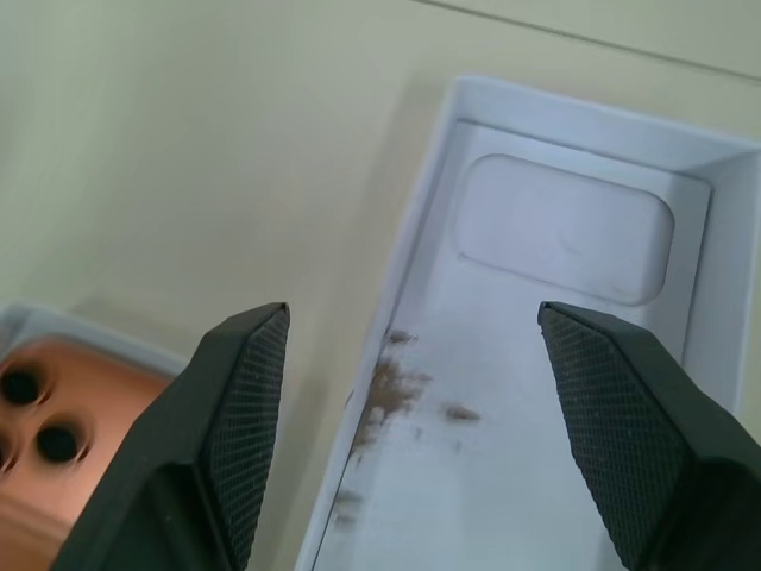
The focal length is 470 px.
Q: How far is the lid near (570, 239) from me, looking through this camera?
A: I'd estimate 6.5 in.
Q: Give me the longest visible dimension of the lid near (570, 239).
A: I'd say 3.0 in.
